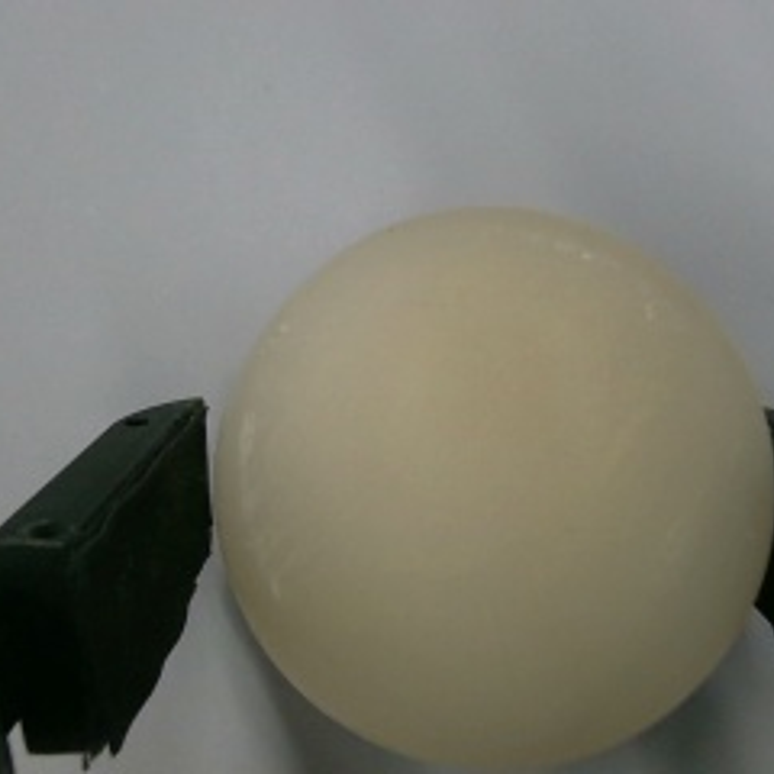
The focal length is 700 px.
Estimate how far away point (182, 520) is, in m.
0.080
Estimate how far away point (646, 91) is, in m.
0.123
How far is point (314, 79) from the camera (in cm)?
12.5
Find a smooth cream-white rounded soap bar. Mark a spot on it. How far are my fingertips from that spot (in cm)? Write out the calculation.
Where the fingertips would meet: pixel (451, 427), depth ~ 11.2 cm
Smooth cream-white rounded soap bar: pixel (498, 478), depth ~ 6.8 cm
Ahead = object depth - fingertip depth = 6.8 - 11.2 = -4.4 cm
Right of the fingertips ~ 0.1 cm
Down from the fingertips ~ 0.2 cm
Distance = sqrt(ahead**2 + right**2 + down**2) = sqrt((-4.4)**2 + 0.1**2 + 0.2**2) = 4.4 cm
